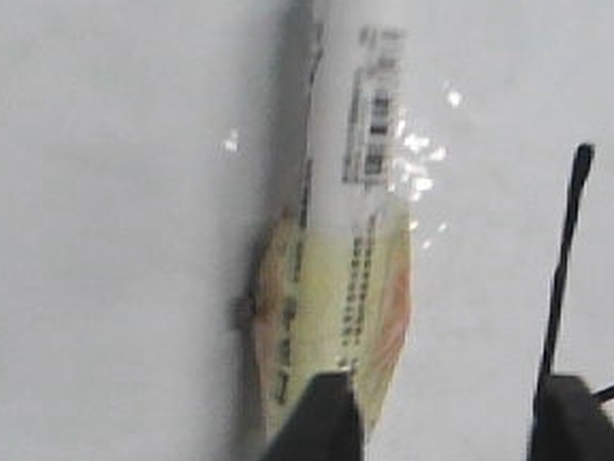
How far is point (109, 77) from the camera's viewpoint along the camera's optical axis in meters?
0.187

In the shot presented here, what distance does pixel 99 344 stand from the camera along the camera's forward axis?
19.9 centimetres

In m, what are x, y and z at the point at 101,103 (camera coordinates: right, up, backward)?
(-0.035, 0.022, -0.187)

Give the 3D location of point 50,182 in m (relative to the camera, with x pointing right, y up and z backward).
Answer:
(-0.043, 0.009, -0.189)

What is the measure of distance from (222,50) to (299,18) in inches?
0.60

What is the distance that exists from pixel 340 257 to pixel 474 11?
0.058m

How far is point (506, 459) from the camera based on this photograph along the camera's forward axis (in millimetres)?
230

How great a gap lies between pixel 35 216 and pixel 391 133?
63 millimetres

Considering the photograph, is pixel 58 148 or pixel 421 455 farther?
pixel 421 455

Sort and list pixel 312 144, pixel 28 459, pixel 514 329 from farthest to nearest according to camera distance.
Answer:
pixel 514 329 → pixel 28 459 → pixel 312 144

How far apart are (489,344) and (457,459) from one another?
0.026 m

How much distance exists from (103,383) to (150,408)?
0.010m

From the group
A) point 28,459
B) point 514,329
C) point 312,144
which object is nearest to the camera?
point 312,144

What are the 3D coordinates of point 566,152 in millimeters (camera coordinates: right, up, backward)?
(54, 16, -215)

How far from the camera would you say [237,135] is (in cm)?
19.5

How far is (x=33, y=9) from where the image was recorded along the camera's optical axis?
0.592 feet

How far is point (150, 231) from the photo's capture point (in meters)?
0.196

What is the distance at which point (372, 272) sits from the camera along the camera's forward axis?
0.605 feet

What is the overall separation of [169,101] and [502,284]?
7.9cm

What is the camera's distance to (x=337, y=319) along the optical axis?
0.184m

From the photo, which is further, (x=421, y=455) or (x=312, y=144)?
(x=421, y=455)

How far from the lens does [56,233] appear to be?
0.629 feet

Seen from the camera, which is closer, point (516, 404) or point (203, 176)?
point (203, 176)
